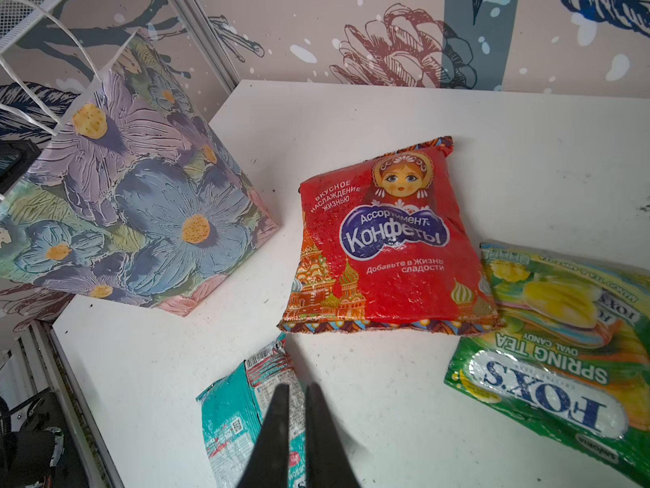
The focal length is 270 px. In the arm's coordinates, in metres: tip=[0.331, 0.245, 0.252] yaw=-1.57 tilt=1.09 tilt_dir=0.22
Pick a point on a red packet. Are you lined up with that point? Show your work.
Red packet: pixel (384, 236)
Where the gripper would land if it went straight down: (388, 422)
Offset right in the picture ≈ 0.032 m
Offset up in the picture ≈ 0.162 m
Picture right, in the arm's axes = (cos(yaw), sin(yaw)) = (cos(-1.57), sin(-1.57)) = (0.001, -1.000)
Picture up, in the arm's axes = (-sin(yaw), cos(yaw)) = (1.000, 0.001)
Move = offset right × picture right + offset up × picture up = 0.032 × (0.001, -1.000) + 0.162 × (1.000, 0.001) = (0.162, -0.032) m
Target = tip + move = (0.331, 0.245) + (0.162, -0.032) = (0.493, 0.213) m
Distance to move = √(0.162² + (-0.032)²) = 0.165 m
Lined up (within 0.02 m)? 0.165 ≥ 0.02, so no
